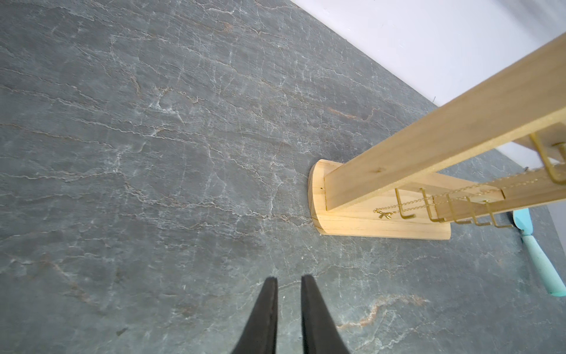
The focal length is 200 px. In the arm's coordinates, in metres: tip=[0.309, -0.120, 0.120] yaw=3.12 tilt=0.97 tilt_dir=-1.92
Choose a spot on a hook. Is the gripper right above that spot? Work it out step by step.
Hook: at (441, 219)
Spot straight below the gripper: (236, 279)
Offset right in the image ≈ 0.297 m
Offset up in the image ≈ 0.073 m
Image right, in the arm's axes = (cos(yaw), sin(yaw)) = (cos(3.12), sin(3.12)) = (-1.000, 0.022)
Image up, in the arm's axes = (-sin(yaw), cos(yaw)) = (-0.022, -1.000)
Move = offset right × image right + offset up × image up = 0.297 × (-1.000, 0.022) + 0.073 × (-0.022, -1.000) = (-0.299, -0.066) m
Goal = tip + move = (0.309, -0.120) + (-0.299, -0.066) = (0.010, -0.186) m
Distance to move = √((-0.299)² + (-0.066)²) = 0.306 m
Lined up (within 0.02 m)? 0.306 ≥ 0.02, so no
